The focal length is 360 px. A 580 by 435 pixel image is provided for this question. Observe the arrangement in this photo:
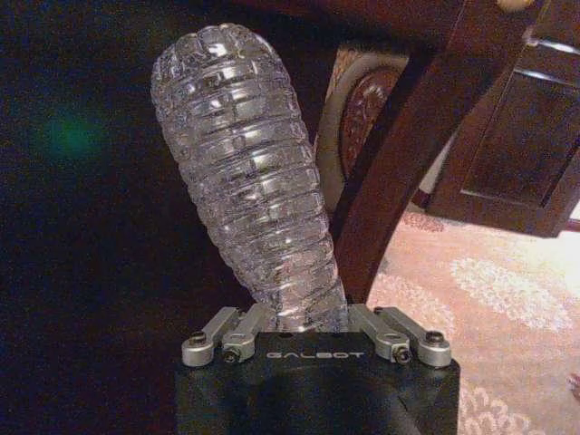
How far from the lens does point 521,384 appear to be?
0.92m

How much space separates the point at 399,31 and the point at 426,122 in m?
0.09

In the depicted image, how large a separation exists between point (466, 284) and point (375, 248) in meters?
1.11

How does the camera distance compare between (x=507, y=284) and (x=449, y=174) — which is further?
(x=449, y=174)

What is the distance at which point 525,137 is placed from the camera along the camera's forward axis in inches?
73.28

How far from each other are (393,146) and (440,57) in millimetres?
85

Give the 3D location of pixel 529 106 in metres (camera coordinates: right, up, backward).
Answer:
(1.243, 0.579, -1.793)

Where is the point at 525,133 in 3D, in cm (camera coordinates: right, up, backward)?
(125.9, 45.5, -185.2)

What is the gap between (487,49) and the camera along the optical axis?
10.65 inches

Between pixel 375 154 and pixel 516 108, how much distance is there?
6.179 feet

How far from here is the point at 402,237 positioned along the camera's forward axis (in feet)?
5.29

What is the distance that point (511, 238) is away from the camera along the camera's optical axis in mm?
1924

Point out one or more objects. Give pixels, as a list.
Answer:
- clear ribbed plastic bottle [240, 154]

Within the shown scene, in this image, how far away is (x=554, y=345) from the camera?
110.3 centimetres

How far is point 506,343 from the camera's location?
1.06 meters

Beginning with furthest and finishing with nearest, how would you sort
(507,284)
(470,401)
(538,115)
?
(538,115) → (507,284) → (470,401)

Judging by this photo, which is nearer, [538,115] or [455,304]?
[455,304]

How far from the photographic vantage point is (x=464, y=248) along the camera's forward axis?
1.66 m
